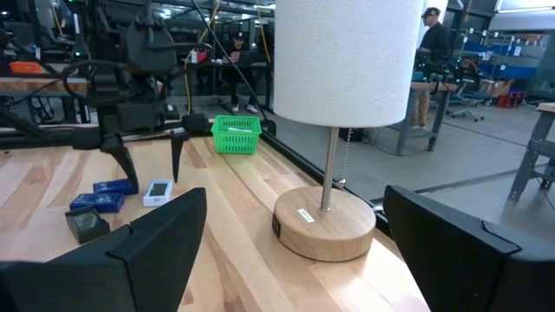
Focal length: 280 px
Query: For this image, determine the depth of the surface at (101, 107). No need to be exact. Don't use digits.
Result: thirty-eight centimetres
Query: How far away does the surface at (396, 191) sit from the point where this was shot? No need to be exact. Don't use digits.
Result: ten centimetres
Query: What is the Euclidean distance between the surface at (218, 178) and the surface at (290, 118)? No need to be exact. Don't use digits.
Result: twenty-eight centimetres
Query: Depth reading at the surface at (218, 178)? No need to be exact. Don't use digits.
Result: fifty-three centimetres
Query: please estimate depth for the surface at (280, 93)
No need to be exact. Don't use digits.
Result: thirty-one centimetres
Query: How far from the camera would you say the surface at (358, 274) is? No need to be exact. Don't use digits.
Result: thirty-three centimetres
Query: Report the depth value at the surface at (525, 47). No need to be exact. Don't use digits.
Result: four hundred seventy-two centimetres
